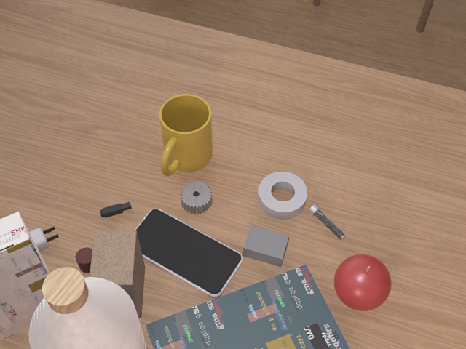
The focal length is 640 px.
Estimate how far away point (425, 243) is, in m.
0.831
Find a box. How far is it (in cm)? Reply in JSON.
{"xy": [120, 262], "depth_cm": 70.5}
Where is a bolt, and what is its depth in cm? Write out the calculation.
Pixel: (326, 221)
Edges: (311, 206), (343, 238)
Size in the image = √((343 − 311)² + (238 − 206)²) = 45 px
Actual size ≈ 5.9 cm
Depth = focal length × actual size ÷ size in the image = 640 × 5.9 ÷ 45 = 83.9 cm
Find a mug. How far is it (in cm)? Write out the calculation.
Pixel: (189, 144)
Edges: (184, 94), (187, 171)
Size in the image = √((187 − 184)² + (171 − 94)²) = 77 px
Actual size ≈ 10.8 cm
Depth = focal length × actual size ÷ size in the image = 640 × 10.8 ÷ 77 = 89.8 cm
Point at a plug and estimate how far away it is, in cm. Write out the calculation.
Pixel: (115, 209)
Edges: (100, 214), (130, 205)
Size in the image = √((130 − 100)² + (214 − 205)²) = 31 px
Actual size ≈ 4.1 cm
Depth = focal length × actual size ÷ size in the image = 640 × 4.1 ÷ 31 = 84.6 cm
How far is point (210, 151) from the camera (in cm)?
88.9
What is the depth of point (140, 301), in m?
0.763
